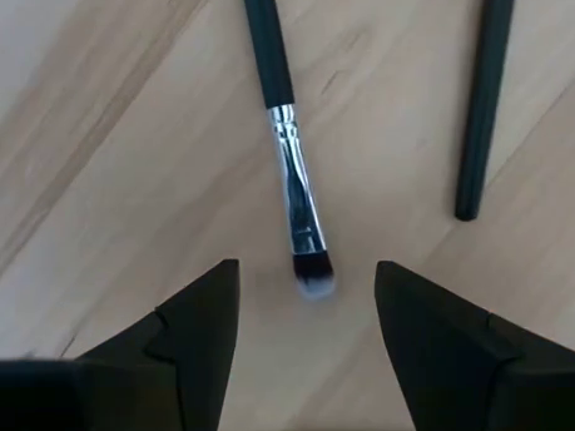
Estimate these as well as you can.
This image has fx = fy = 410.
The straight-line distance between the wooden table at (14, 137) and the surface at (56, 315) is 2.0 in.
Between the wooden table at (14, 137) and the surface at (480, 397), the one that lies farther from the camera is the wooden table at (14, 137).
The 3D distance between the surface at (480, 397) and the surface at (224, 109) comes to 3.4 in.
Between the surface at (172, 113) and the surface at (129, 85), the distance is 0.5 in.
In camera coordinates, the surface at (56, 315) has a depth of 4.5 in.
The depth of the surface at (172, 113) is 4.3 in.
